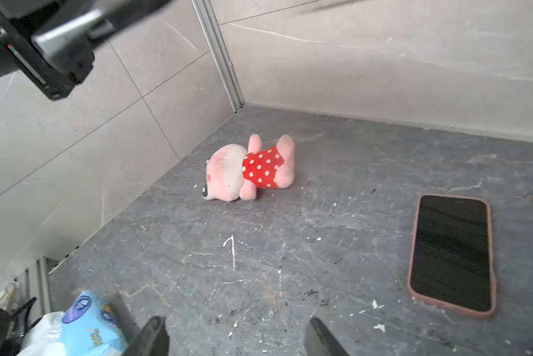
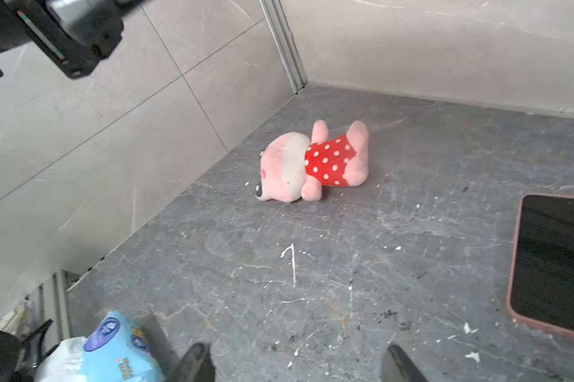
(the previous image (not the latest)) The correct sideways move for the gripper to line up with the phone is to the right.
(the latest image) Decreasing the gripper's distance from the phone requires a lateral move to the right.
